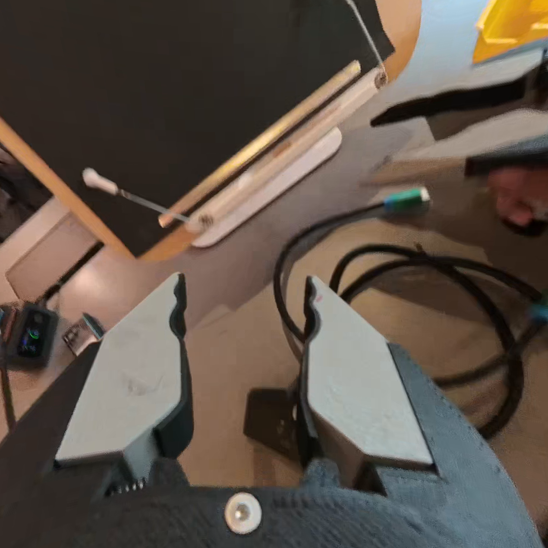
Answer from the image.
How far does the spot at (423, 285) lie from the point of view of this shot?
282 mm.
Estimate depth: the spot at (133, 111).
223 mm.
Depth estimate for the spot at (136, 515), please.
44 mm.
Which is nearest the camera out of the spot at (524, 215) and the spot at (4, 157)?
The spot at (524, 215).
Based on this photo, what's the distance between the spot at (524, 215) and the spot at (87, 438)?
310 mm.
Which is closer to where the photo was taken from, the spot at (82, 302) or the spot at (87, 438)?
The spot at (87, 438).
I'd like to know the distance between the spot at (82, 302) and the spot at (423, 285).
388 mm.
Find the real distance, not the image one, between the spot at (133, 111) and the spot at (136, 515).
252 mm.
